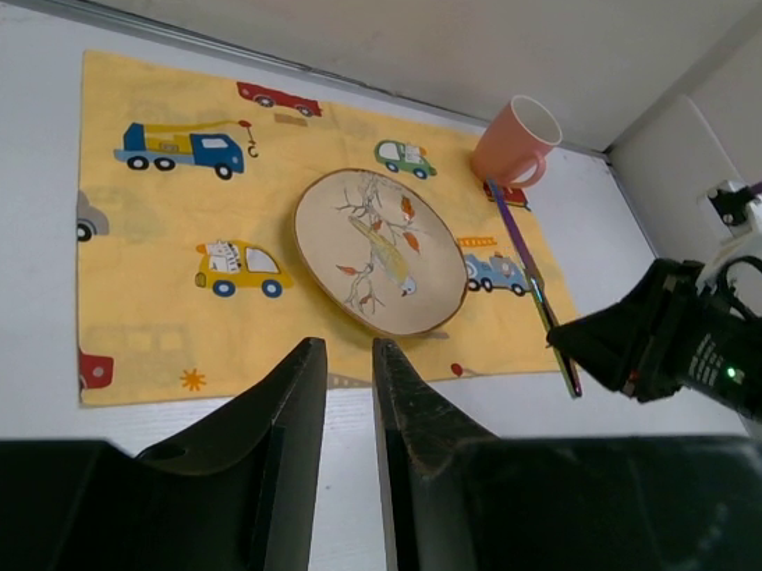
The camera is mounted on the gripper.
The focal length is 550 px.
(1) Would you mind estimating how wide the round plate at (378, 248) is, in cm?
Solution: Approximately 19.4 cm.
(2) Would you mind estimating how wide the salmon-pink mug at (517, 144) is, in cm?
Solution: Approximately 8.2 cm.
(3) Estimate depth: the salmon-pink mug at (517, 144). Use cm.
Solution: About 67.4 cm.
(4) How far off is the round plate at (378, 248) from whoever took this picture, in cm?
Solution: Looks like 57.0 cm.
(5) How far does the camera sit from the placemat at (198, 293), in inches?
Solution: Roughly 17.8 in.
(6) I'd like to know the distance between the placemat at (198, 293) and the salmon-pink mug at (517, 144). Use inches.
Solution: approx 17.1 in
